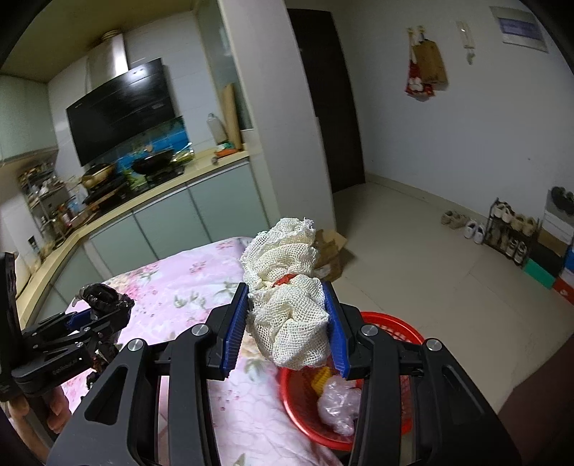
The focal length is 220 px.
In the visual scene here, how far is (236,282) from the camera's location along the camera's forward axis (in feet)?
1.347

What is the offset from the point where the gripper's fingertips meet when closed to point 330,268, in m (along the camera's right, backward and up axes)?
(0.252, -1.078, -0.147)

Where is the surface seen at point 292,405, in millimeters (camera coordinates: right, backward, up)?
(9, -209, -205)

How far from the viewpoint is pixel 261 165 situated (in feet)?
3.457

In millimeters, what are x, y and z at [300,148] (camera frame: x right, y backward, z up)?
(73, -1019, 423)

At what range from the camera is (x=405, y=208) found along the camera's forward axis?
1.722 m

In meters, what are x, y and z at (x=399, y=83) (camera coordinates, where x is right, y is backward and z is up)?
(0.968, -1.360, 1.290)

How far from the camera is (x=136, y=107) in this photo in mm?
1094

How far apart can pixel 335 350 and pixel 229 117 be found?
1.326 metres

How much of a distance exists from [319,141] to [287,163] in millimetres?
210

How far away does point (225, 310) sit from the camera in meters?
0.090

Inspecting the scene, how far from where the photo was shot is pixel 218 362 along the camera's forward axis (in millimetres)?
63

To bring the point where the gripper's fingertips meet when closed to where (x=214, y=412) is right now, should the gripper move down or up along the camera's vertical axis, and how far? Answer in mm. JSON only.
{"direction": "down", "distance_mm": 186}

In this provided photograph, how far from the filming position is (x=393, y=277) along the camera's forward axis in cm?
115.6

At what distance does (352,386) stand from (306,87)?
1.136 metres

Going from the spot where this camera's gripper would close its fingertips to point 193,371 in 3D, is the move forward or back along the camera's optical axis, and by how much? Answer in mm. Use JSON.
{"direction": "back", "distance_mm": 76}

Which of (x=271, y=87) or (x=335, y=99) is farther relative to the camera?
(x=335, y=99)

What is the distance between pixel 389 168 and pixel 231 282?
83.89 inches

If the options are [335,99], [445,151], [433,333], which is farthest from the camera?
[335,99]

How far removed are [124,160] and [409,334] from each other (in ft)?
6.244

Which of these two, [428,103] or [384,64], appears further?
[384,64]

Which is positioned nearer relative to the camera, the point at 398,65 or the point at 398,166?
the point at 398,65

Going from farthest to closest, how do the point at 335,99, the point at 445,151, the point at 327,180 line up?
the point at 335,99 → the point at 445,151 → the point at 327,180

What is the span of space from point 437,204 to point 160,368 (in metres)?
2.123

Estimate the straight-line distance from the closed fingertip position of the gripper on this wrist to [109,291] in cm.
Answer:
18.6

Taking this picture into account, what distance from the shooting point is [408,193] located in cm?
191.2

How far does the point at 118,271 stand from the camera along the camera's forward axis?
3.627 feet
